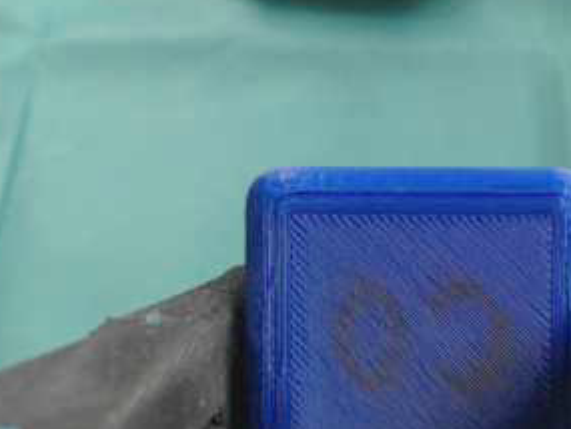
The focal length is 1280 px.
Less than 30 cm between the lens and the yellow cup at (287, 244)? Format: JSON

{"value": null}

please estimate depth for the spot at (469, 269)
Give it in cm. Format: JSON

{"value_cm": 15.0}

